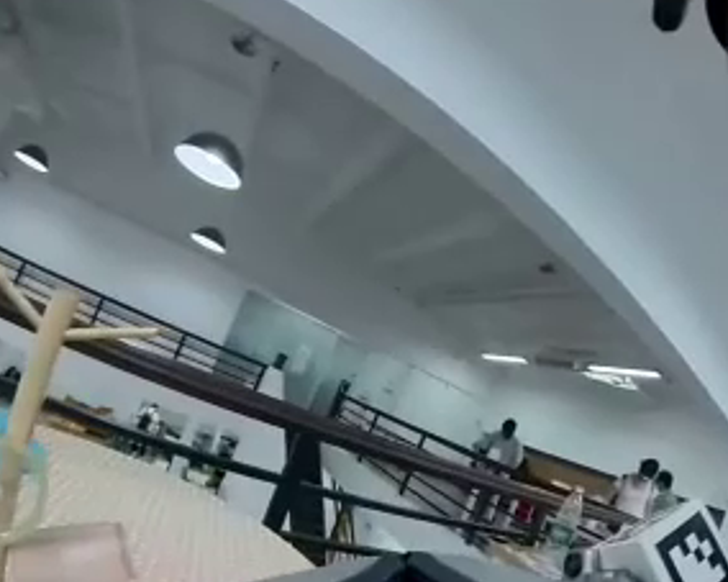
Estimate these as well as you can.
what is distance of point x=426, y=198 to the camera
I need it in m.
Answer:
4.538 meters.
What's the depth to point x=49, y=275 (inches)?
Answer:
210.4 inches.
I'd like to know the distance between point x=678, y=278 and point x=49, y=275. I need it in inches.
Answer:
304.1 inches.
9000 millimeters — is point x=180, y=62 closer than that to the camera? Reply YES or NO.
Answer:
YES.
